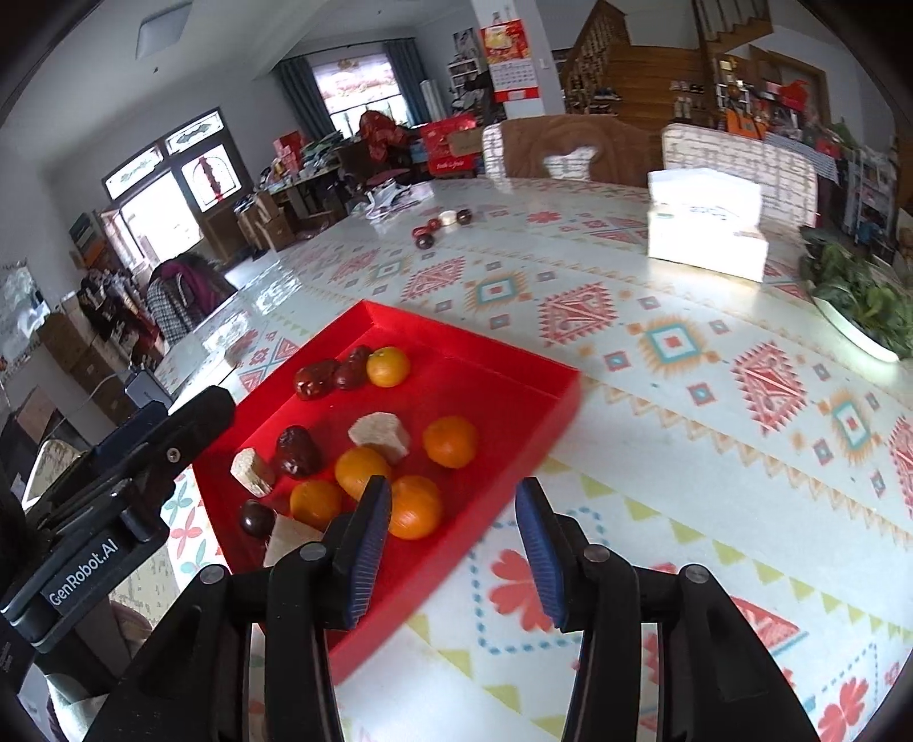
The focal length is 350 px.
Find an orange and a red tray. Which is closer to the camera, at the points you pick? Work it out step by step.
Orange: at (414, 508), depth ≈ 17.5 cm
Red tray: at (474, 343), depth ≈ 25.7 cm
Comparison: 17.5 < 25.7
Answer: orange
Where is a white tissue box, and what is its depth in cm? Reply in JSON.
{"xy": [705, 229], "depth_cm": 26.0}
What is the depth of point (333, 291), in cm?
46.7
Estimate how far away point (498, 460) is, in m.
0.21
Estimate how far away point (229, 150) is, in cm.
331.0
